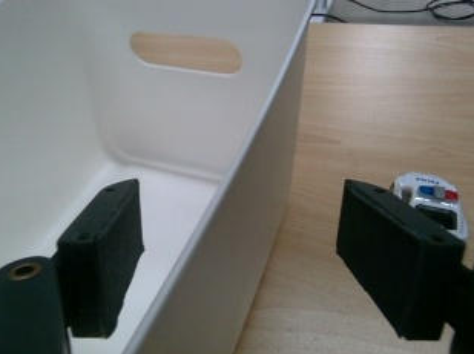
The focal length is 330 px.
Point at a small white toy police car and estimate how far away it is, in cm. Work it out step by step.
Pixel: (425, 190)
Endpoints: (401, 175), (464, 217)
Span in the image = √((464 − 401)² + (217 − 175)²) = 76 px
Physical span ≈ 4.6 cm
Distance from the camera = focal length × physical span / span in the image = 330 × 4.6 / 76 = 20.0 cm
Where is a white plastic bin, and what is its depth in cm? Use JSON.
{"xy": [34, 117], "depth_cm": 23.8}
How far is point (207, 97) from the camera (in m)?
0.244
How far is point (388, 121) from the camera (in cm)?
29.8
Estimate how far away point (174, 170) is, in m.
0.286
